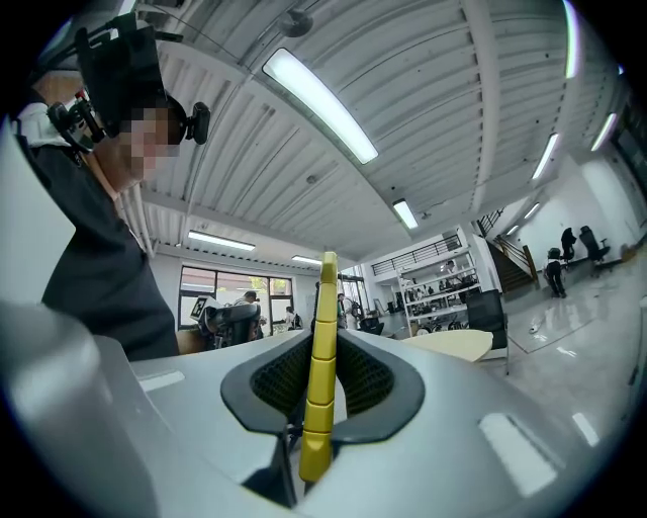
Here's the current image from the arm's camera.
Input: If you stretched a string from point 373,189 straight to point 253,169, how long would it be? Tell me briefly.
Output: Around 1.60 meters, point to point.
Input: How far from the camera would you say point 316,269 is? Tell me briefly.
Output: Approximately 6.24 meters.
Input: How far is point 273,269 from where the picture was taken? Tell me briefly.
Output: About 4.83 meters from the camera.
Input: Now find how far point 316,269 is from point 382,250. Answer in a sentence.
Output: They're about 2.74 meters apart.
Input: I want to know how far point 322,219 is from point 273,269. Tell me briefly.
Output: Best guess: 2.79 meters.
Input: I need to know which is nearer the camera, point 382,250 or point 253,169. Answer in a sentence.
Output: Point 253,169 is closer.
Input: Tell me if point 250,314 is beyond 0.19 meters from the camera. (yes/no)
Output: yes
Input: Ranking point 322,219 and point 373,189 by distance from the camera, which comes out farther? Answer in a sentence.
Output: I'd go with point 322,219.
